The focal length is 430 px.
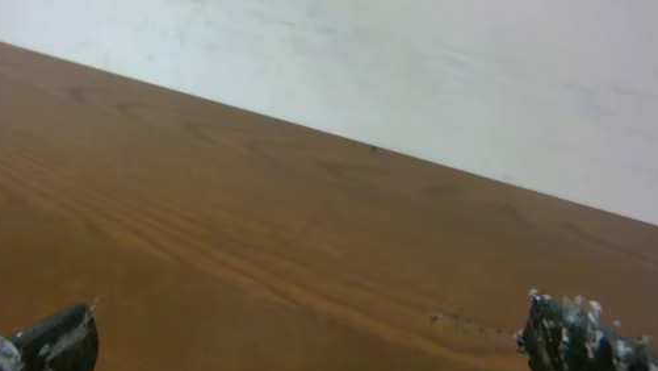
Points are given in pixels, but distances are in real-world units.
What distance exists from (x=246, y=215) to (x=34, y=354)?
35.4 centimetres

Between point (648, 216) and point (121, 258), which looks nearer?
point (121, 258)

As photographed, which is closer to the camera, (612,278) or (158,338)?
(158,338)

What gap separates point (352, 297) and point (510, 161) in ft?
1.15

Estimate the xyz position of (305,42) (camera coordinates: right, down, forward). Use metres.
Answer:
(-0.033, -0.196, 0.588)

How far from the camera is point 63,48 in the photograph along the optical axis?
2.286ft

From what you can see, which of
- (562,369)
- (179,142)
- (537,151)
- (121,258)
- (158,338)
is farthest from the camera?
(537,151)

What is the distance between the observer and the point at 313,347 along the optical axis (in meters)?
0.30

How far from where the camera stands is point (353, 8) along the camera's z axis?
0.55m

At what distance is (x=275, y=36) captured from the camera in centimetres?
59.5

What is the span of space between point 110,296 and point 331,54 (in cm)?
41.8

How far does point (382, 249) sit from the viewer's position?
1.372ft

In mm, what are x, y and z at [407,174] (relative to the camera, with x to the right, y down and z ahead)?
(103, -15, 571)

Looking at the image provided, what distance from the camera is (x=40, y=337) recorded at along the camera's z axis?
0.242ft

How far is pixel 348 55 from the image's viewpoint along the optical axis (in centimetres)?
58.2

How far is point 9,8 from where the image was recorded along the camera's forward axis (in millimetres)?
691

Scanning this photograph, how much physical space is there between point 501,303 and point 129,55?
2.089 ft

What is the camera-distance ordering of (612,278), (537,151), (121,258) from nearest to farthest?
(121,258), (612,278), (537,151)

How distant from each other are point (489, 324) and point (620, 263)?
0.22m

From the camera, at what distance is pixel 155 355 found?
27.0cm

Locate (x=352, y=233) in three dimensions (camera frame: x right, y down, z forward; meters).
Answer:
(0.023, 0.048, 0.431)

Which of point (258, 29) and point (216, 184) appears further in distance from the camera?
point (258, 29)

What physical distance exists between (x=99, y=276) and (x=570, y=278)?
1.424ft
